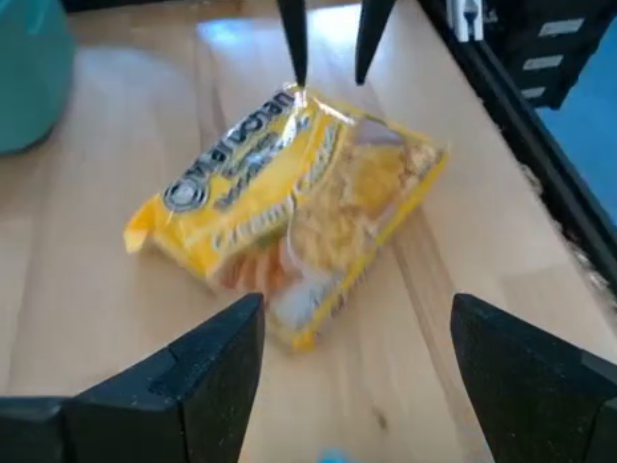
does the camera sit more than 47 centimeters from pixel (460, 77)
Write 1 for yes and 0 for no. 0
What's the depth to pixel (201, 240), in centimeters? I'd estimate 21 centimeters.
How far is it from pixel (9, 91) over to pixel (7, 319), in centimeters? The distance is about 12 centimeters.
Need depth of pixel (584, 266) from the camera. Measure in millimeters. It's about 225 millimeters away.
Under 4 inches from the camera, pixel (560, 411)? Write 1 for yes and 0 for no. 1
